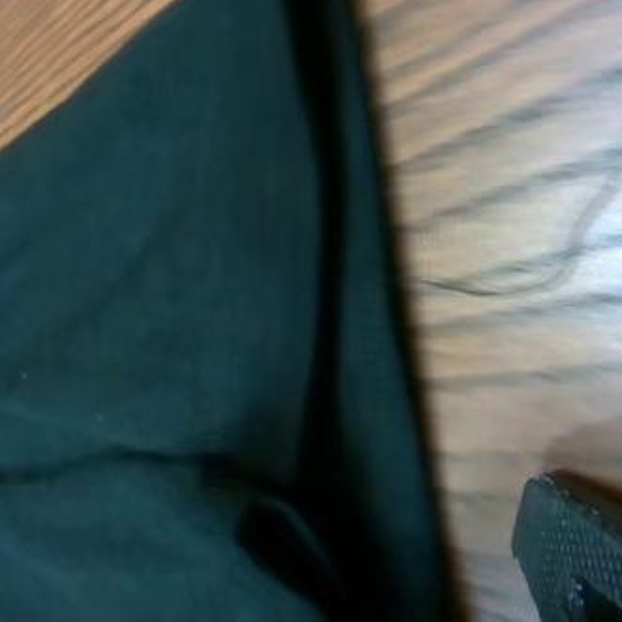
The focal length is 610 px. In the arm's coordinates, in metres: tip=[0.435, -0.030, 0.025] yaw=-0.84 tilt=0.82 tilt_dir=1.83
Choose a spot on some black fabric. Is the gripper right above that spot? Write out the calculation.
Black fabric: at (100, 342)
Spot straight below the gripper: (359, 446)
Gap right in the image ≈ -0.092 m
Gap up in the image ≈ 0.008 m
Image right, in the arm's axes = (cos(yaw), sin(yaw)) = (cos(-0.84), sin(-0.84)) = (0.667, -0.745)
Image up, in the arm's axes = (-sin(yaw), cos(yaw)) = (0.745, 0.667)
Move = gap right × image right + gap up × image up = -0.092 × (0.667, -0.745) + 0.008 × (0.745, 0.667) = (-0.055, 0.074) m
Goal = tip + move = (0.435, -0.030) + (-0.055, 0.074) = (0.380, 0.044) m
Length of the move = √((-0.055)² + 0.074²) = 0.092 m
Lined up (within 0.02 m)? 0.092 ≥ 0.02, so no
